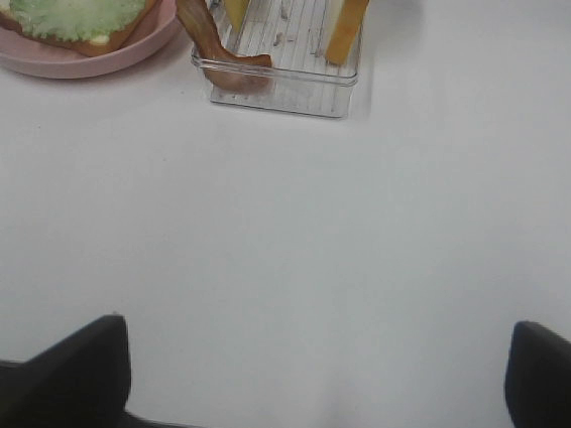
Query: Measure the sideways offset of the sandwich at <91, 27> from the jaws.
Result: left: 18.7cm
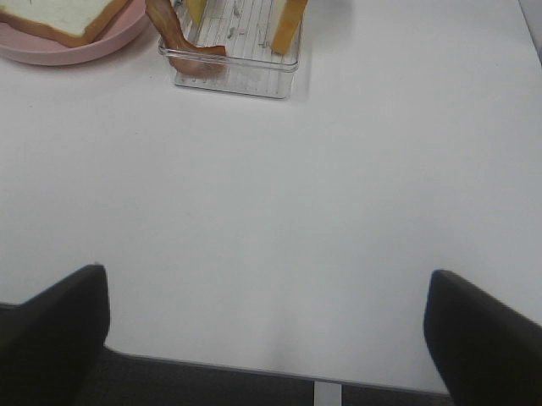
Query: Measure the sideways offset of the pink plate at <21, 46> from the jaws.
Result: left: 24.6cm
